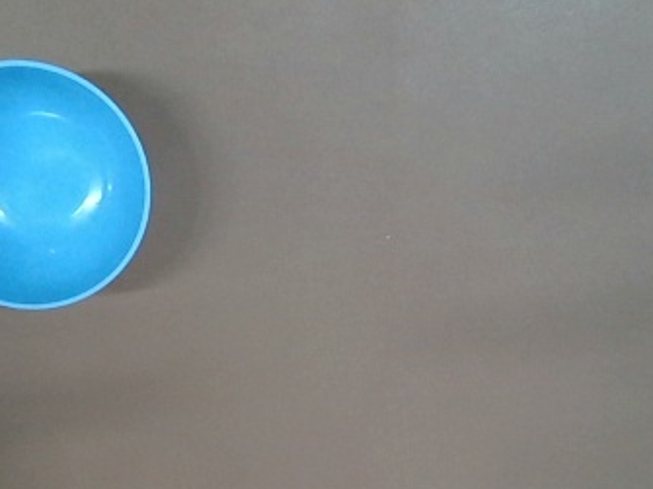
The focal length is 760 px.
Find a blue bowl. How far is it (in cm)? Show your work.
Location: (22, 166)
Edges: (24, 61), (24, 308)
Apparent size = 308 - 61 = 247 px
Physical size ~ 13.4 cm
Distance = focal length * physical size / apparent size = 760 * 13.4 / 247 = 41.2 cm
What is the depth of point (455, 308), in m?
0.507
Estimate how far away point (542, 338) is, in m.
0.519
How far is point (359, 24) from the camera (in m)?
0.451
